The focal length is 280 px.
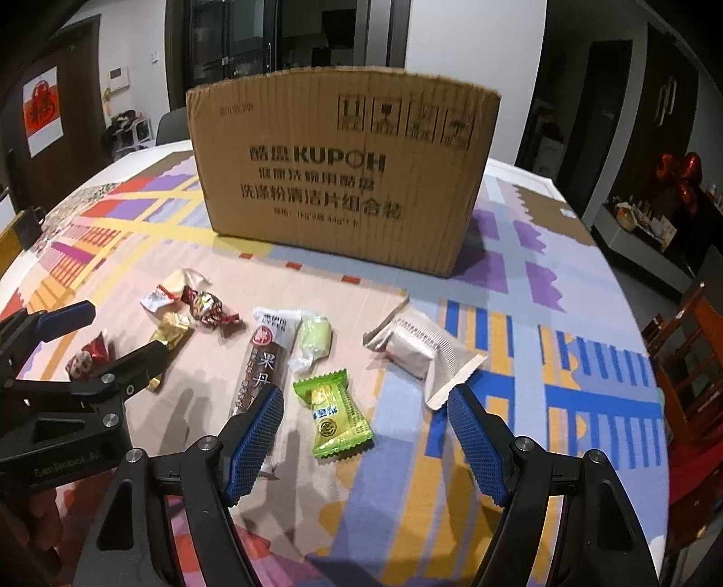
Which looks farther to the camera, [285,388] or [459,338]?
[459,338]

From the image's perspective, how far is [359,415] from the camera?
5.51 inches

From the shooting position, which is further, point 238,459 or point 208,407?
point 208,407

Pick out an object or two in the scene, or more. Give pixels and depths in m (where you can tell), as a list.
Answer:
- green packet [337, 413]: 0.134 m
- tall cardboard box [344, 167]: 0.168 m
- white pouch [416, 348]: 0.145 m
- wooden chair [676, 407]
- pale green candy [314, 341]: 0.167 m
- long brown bar [262, 357]: 0.149 m

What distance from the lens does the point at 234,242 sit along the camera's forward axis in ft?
0.798

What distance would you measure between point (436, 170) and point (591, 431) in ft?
0.686

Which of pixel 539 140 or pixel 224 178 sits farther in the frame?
pixel 539 140

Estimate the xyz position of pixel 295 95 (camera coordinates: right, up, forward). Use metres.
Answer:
(-0.044, 0.136, 0.133)

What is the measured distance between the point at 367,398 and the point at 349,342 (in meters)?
0.040

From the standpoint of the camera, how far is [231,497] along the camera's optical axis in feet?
0.197

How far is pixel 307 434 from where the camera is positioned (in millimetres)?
137

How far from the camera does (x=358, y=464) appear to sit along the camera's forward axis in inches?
5.05

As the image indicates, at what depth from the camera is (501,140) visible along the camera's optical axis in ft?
3.328

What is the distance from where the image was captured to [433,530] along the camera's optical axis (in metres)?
0.105

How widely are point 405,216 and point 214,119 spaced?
0.166 metres

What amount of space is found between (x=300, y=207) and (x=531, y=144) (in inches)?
137.90

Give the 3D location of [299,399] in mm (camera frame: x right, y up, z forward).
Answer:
(-37, -50, 150)

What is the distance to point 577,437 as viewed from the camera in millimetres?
133
